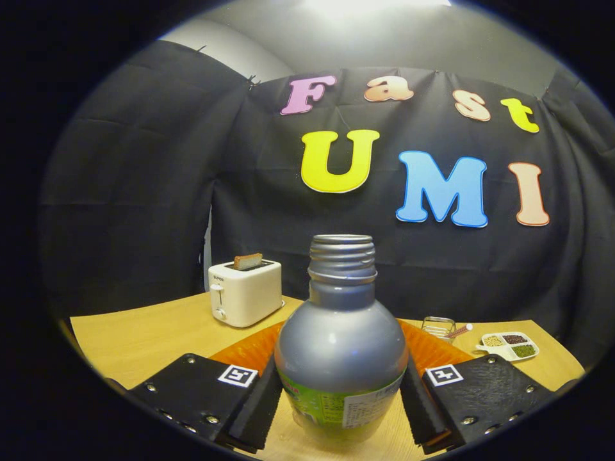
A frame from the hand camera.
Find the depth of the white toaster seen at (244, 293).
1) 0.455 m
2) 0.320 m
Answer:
1
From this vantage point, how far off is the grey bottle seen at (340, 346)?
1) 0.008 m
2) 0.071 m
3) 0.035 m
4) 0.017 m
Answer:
2
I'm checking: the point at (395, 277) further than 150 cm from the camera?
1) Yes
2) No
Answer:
2
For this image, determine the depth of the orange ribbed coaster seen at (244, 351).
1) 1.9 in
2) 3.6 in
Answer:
2
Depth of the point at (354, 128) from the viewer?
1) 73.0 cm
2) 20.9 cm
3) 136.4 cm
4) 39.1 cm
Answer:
1
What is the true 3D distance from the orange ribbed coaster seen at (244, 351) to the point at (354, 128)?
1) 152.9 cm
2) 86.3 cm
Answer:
2
